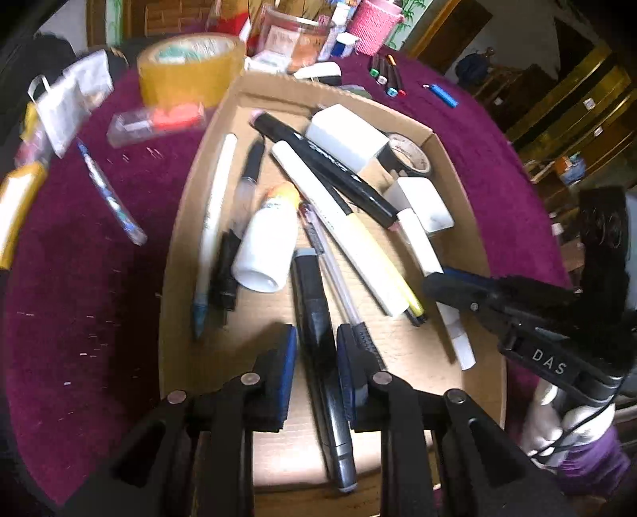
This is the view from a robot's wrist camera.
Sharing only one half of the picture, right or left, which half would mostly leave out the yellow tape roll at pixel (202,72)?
right
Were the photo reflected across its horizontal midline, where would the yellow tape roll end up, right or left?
left
